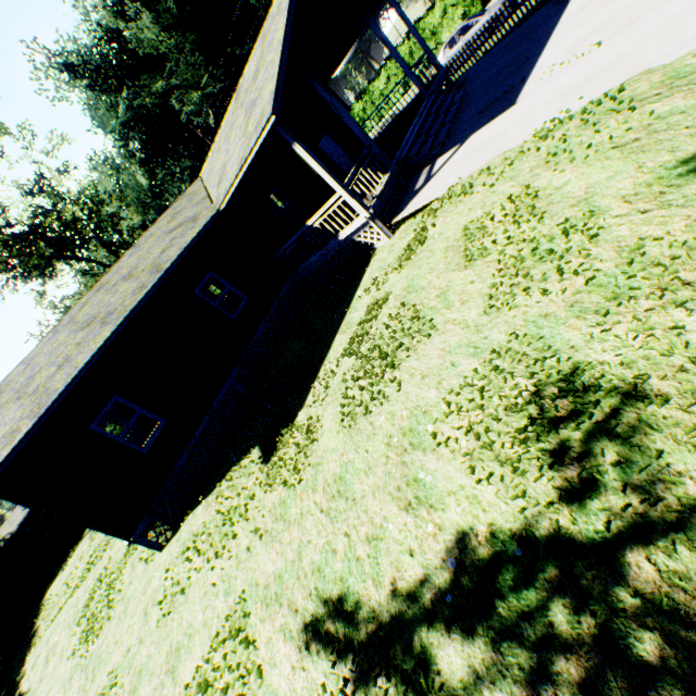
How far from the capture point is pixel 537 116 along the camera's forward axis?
7926mm

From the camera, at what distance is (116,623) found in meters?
9.48

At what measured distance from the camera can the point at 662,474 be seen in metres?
2.54

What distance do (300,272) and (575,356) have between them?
1105cm

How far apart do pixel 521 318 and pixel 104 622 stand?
13562mm

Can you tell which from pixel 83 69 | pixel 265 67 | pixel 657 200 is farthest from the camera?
pixel 83 69

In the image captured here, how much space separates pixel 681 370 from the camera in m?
2.92

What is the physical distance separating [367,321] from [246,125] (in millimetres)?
7523

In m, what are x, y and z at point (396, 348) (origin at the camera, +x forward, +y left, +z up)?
(6.08, -0.85, -0.01)

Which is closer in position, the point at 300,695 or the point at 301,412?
the point at 300,695

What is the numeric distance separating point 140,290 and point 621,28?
13326mm

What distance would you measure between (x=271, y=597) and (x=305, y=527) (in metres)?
0.99

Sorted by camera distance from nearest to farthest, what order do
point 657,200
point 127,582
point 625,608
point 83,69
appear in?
point 625,608
point 657,200
point 127,582
point 83,69

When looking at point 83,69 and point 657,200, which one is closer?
point 657,200

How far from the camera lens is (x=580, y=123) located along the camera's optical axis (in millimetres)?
5934

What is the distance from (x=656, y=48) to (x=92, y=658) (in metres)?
18.7

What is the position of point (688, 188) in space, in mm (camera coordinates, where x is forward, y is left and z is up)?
(3854, -3775, 1764)

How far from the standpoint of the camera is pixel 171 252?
1103 centimetres

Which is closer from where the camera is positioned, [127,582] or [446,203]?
[446,203]

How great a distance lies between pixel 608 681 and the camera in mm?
2279

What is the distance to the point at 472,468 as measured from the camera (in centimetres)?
375

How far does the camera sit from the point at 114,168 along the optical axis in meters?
72.2

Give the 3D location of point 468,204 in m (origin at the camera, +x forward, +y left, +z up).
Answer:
(7.30, -2.52, 3.00)
